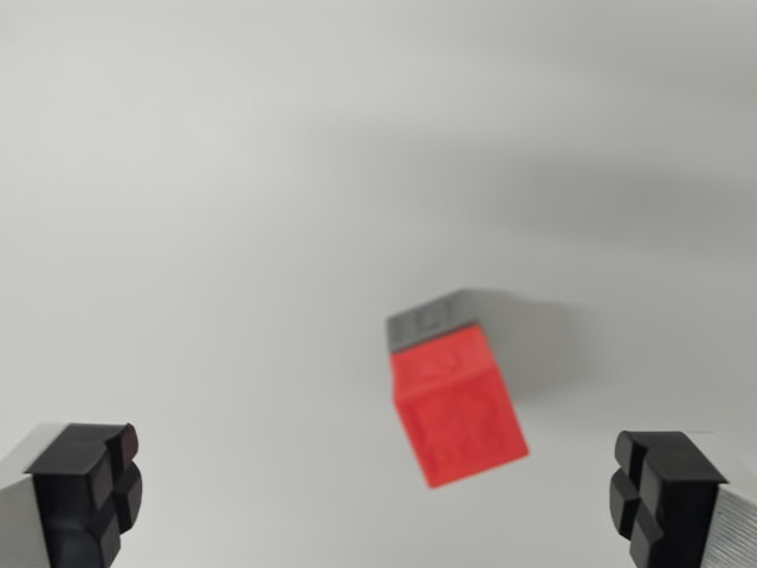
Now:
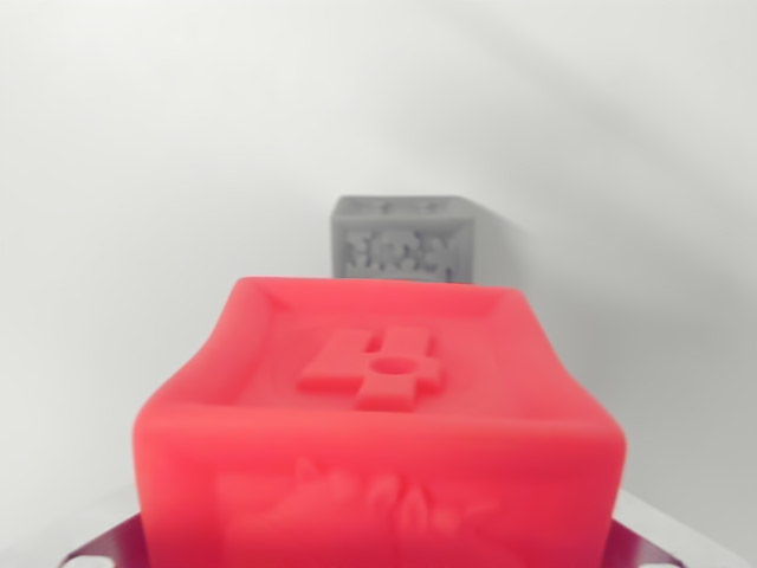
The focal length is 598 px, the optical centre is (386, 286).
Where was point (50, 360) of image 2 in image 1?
[239, 495]
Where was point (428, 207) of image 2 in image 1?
[446, 307]
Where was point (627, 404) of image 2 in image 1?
[640, 378]
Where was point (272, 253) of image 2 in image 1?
[356, 372]
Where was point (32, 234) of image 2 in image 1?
[201, 420]
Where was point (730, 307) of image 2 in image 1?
[684, 286]
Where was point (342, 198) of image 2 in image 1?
[387, 321]
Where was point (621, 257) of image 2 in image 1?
[591, 284]
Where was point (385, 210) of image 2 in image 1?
[418, 321]
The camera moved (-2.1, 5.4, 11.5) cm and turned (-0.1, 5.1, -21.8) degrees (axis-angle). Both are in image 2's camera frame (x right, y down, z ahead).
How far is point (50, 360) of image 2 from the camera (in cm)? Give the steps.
In image 1: (239, 495)
Lens distortion: small
Corrected for the turn = (239, 495) rotated by (0.1, -5.1, 21.8) degrees = (113, 419)
Disparity in x = 113 − 50 = 63 px
Pixels from centre = 113 − 386 = -273 px
Depth = (focal length × move right − pixels from centre × move ahead) ÷ disparity = (598 × (-2.1) − (-273) × 11.5) ÷ 63 = (-1255.8 − (-3139.5)) ÷ 63 = 1883.7 ÷ 63 = 29.9 cm
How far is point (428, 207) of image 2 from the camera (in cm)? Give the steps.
In image 1: (446, 307)
Lens distortion: small
Corrected for the turn = (446, 307) rotated by (0.1, -5.1, 21.8) degrees = (382, 317)
Disparity in y = 317 − 207 = 110 px
Pixels from centre = 317 − 286 = 31 px
Depth = (focal length × move down − pixels from centre × move ahead) ÷ disparity = (598 × 5.4 − 31 × 11.5) ÷ 110 = (3229.2 − 356.5) ÷ 110 = 2872.7 ÷ 110 = 26.1 cm
